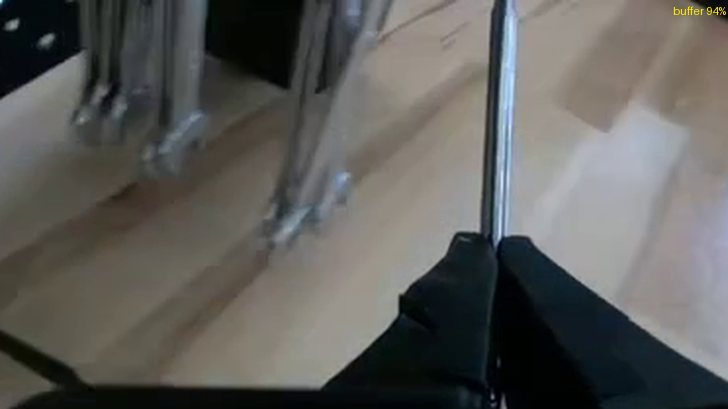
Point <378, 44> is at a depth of three hundred forty-six millimetres.
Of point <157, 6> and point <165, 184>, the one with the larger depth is point <165, 184>.
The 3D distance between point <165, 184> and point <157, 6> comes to eighty-four millimetres.
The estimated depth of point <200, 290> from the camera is two hundred sixteen millimetres.
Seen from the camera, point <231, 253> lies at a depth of two hundred twenty-eight millimetres.
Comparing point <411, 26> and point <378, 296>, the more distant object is point <411, 26>.
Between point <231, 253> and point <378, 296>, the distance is fifty-four millimetres.
